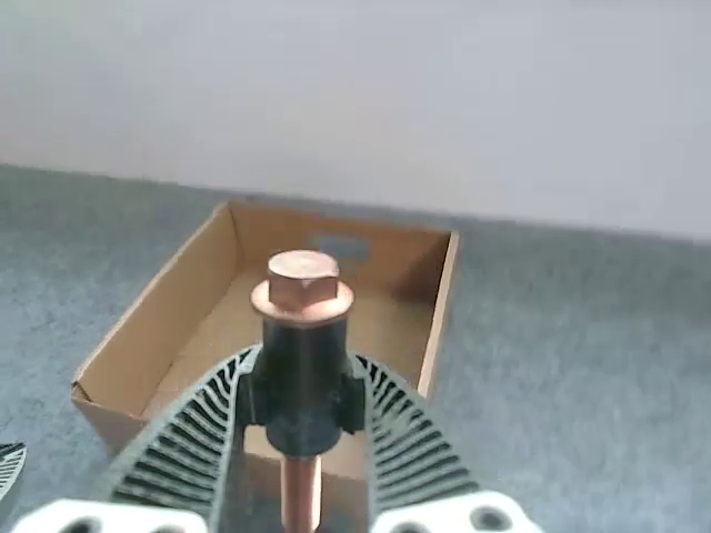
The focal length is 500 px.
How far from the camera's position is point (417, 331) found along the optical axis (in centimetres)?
37.4

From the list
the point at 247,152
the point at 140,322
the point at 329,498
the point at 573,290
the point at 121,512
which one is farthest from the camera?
the point at 247,152

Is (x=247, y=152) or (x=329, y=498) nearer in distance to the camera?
(x=329, y=498)

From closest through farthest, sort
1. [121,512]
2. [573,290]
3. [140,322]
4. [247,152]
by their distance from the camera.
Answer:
[121,512]
[140,322]
[573,290]
[247,152]

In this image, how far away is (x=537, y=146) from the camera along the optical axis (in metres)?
0.410

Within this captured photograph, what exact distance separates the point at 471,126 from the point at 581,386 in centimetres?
21.5

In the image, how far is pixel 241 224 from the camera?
0.406 metres

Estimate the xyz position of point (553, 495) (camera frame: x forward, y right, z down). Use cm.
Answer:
(27.8, 11.3, 12.9)

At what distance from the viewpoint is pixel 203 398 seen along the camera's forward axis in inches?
4.04

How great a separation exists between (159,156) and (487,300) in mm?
350

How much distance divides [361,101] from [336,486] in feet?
0.974

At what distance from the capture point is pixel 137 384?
316mm

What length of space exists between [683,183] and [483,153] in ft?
0.507

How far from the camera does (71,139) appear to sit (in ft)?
1.744

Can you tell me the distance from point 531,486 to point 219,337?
0.228 metres

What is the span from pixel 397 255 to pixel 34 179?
1.561ft

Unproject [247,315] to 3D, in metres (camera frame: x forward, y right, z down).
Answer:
(0.392, -0.078, 0.044)

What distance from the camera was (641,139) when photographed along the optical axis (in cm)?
38.3

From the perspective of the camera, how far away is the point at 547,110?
38.8cm

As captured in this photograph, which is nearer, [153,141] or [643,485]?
[643,485]

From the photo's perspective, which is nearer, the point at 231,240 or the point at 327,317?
the point at 327,317

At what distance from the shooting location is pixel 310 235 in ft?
1.298

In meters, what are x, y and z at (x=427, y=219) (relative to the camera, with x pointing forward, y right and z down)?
(0.482, 0.076, -0.039)
